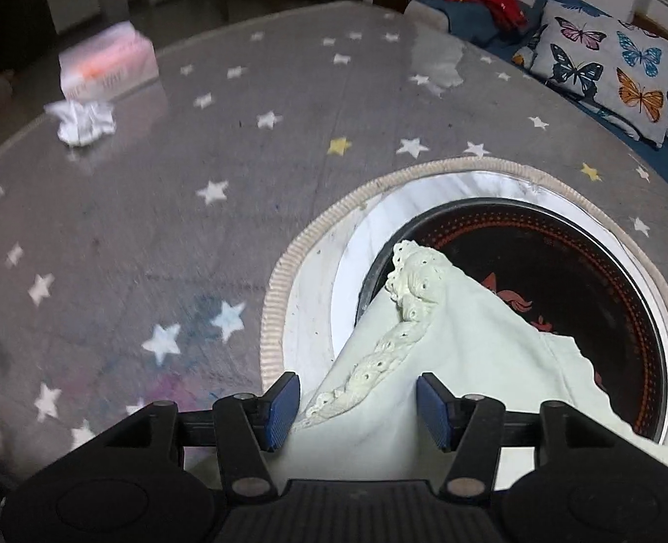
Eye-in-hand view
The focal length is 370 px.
Prompt: Which is at a greater distance from the camera, the surface at x=271, y=343 or the surface at x=426, y=60?
Response: The farther one is the surface at x=426, y=60.

Prompt: Which of the surface at x=370, y=422 and the surface at x=396, y=296 is at the greater distance from the camera?
Response: The surface at x=396, y=296 sits farther back.

Prompt: What depth would a depth sensor at the camera report for the surface at x=148, y=325? (in millimetres)
Response: Close to 202 mm.

Prompt: Give me the depth of the surface at x=81, y=229. (in millimetres)
Response: About 246 mm.

Prompt: what is distance between the surface at x=370, y=422 and the surface at x=271, y=343
(in millimetres)
Response: Approximately 83 mm.

Prompt: Depth estimate for the surface at x=342, y=374, please. (in millimetres)
Response: Looks like 150 mm.

Prompt: Estimate the true distance between the surface at x=81, y=229 and the surface at x=148, y=325. (in millimetres)
Response: ~124 mm

